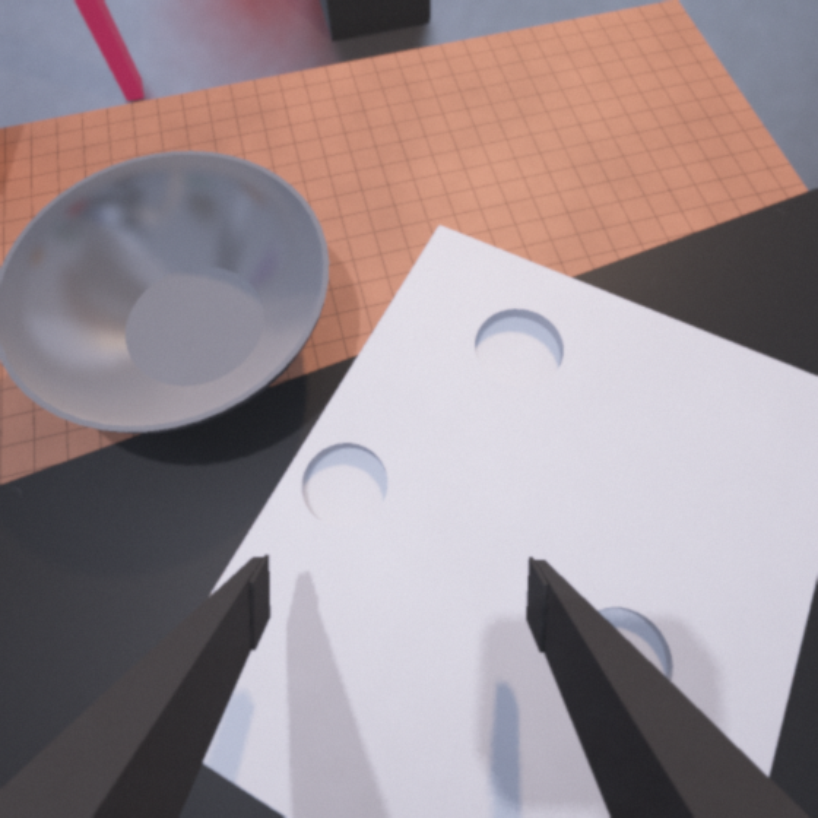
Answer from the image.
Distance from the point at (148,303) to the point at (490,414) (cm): 15.8
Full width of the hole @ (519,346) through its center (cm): 3.2
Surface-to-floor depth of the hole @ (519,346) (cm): 0.6
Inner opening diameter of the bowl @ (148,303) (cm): 12.0
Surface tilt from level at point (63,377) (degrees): 48
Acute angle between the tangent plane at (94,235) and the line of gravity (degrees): 42
